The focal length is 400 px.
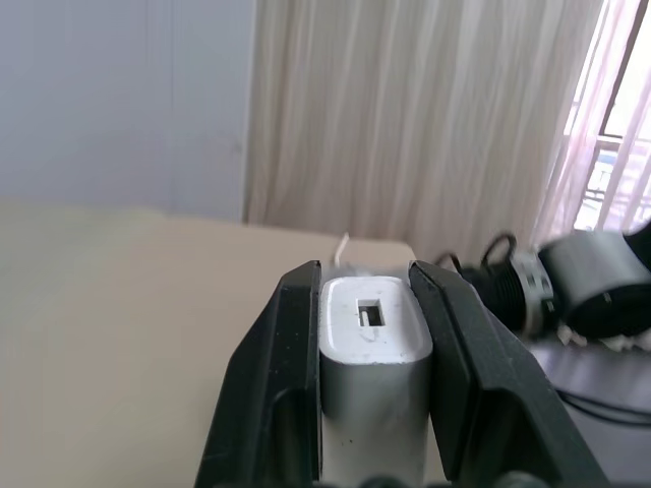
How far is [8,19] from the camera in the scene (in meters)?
0.816

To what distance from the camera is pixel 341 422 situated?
0.248 feet

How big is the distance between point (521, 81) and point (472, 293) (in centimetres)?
156.2

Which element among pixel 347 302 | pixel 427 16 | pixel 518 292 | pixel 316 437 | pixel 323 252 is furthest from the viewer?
pixel 427 16

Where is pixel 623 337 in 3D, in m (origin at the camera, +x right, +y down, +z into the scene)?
(0.225, 0.071, 0.299)

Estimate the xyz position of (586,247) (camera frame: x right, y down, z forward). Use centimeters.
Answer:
(19.4, 0.2, 29.5)

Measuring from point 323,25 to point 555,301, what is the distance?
136.5 cm

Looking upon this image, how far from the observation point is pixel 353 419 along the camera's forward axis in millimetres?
75

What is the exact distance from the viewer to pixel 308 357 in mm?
63

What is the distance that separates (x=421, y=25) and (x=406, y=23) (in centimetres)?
5.3

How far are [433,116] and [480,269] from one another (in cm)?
127.7

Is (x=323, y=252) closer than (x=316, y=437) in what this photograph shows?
No

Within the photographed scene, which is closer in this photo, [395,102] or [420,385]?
[420,385]

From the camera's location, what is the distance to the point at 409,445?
0.255ft

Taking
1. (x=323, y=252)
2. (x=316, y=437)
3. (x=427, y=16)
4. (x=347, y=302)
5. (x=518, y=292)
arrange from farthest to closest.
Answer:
(x=427, y=16), (x=323, y=252), (x=518, y=292), (x=347, y=302), (x=316, y=437)

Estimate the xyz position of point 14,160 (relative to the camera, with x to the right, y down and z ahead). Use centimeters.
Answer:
(-67.3, -18.3, 85.2)

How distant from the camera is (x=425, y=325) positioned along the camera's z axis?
7.9 cm

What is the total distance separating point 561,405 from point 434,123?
4.980ft

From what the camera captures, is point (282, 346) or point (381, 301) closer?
point (282, 346)

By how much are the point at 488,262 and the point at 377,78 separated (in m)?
1.259

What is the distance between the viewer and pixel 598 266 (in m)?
0.281

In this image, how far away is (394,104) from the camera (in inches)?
56.81

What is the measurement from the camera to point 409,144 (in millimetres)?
1480
